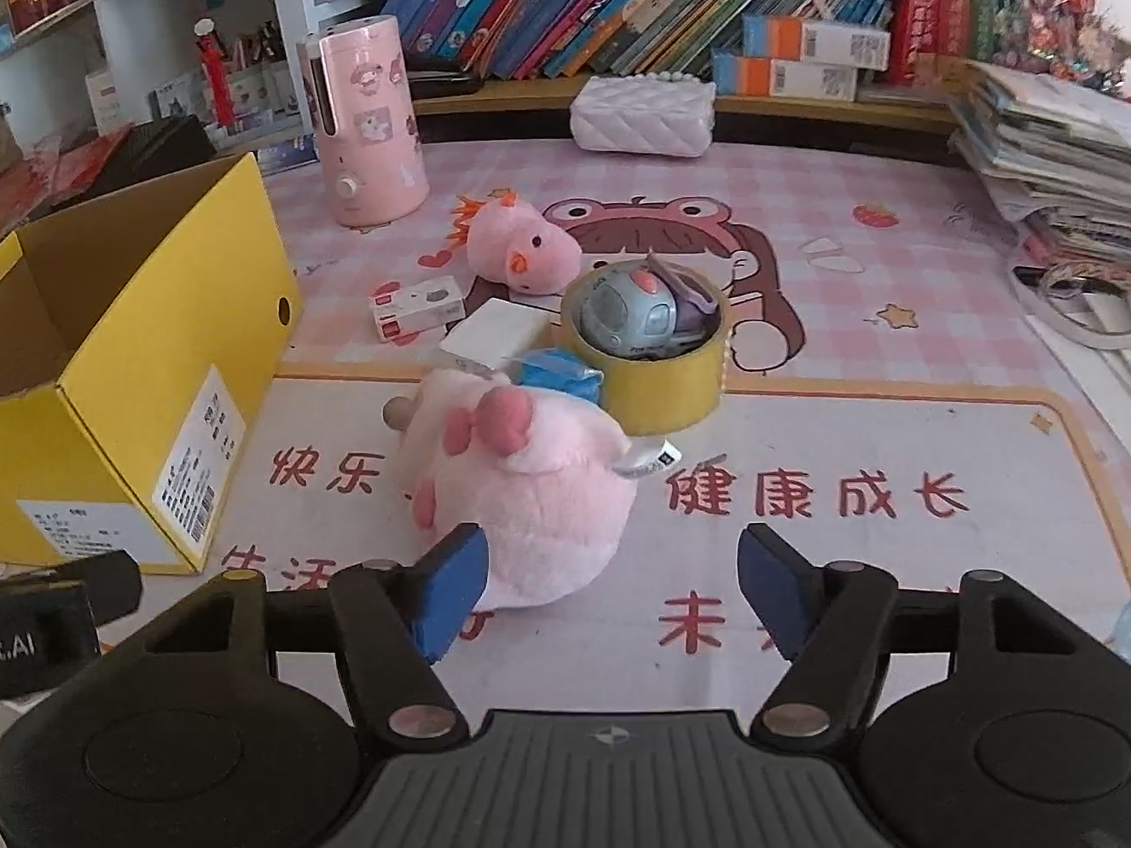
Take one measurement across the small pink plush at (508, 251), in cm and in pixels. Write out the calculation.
Physical span ≈ 5.0 cm
Endpoints: (488, 280), (537, 212)
Span in pixels = √((537 - 488)² + (280 - 212)²) = 84 px
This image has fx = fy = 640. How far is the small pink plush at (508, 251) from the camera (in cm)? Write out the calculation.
Distance from the camera = focal length × physical span / span in pixels = 640 × 5.0 / 84 = 38.1 cm
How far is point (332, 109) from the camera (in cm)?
40.7
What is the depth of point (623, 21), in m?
0.597
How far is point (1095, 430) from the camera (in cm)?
27.3
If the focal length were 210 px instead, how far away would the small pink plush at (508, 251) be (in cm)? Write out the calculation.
Distance from the camera = focal length × physical span / span in pixels = 210 × 5.0 / 84 = 12.5 cm
